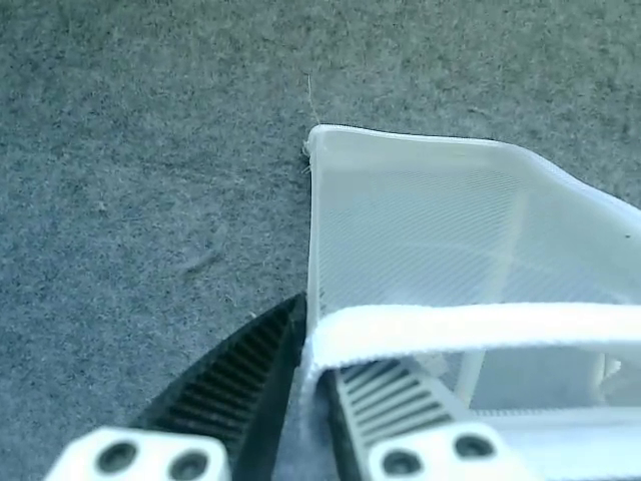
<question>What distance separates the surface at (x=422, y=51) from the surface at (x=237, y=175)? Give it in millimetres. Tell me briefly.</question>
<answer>Taking depth into account, the surface at (x=422, y=51) and the surface at (x=237, y=175) are 140 millimetres apart.</answer>
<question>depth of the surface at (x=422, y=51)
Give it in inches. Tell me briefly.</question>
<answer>From where the picture was taken, the surface at (x=422, y=51) is about 11.2 inches away.</answer>
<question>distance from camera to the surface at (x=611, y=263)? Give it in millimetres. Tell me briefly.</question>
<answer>The surface at (x=611, y=263) lies at roughly 253 millimetres from the camera.</answer>
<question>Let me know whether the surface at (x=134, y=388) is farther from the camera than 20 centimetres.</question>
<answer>yep</answer>
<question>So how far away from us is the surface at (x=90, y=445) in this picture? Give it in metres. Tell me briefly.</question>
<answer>In camera coordinates, the surface at (x=90, y=445) has a depth of 0.077 metres.</answer>
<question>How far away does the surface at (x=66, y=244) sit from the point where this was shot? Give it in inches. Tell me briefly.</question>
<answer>The z-distance from the camera to the surface at (x=66, y=244) is 11.7 inches.</answer>
